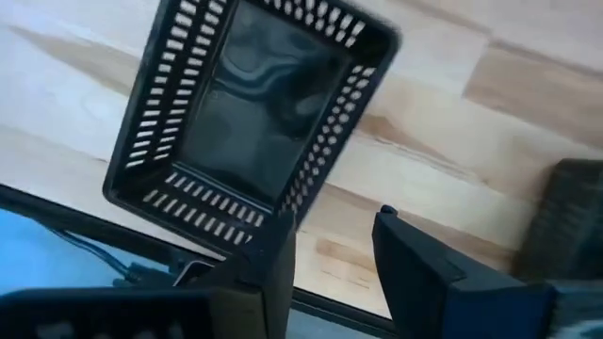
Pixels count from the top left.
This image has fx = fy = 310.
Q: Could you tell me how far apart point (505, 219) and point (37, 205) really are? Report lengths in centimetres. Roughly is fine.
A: 36 cm
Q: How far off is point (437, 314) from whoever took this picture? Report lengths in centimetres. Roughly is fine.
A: 6 cm
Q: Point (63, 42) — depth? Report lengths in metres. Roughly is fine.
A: 0.21 m
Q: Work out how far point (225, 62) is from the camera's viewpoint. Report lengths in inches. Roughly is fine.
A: 8 in
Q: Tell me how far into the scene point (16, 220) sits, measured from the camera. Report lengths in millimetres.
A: 249 mm
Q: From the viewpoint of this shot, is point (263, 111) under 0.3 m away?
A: Yes
